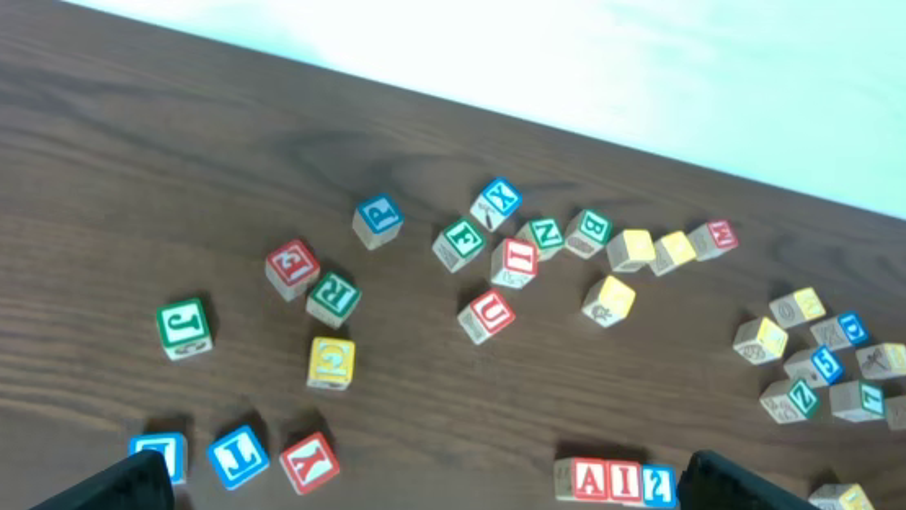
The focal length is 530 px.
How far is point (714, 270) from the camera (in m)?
0.549
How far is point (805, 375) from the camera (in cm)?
51.0
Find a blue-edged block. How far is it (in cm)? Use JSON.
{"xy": [239, 456], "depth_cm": 34.1}
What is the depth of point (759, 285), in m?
0.559
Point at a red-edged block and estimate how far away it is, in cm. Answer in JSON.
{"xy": [622, 471], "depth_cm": 40.9}
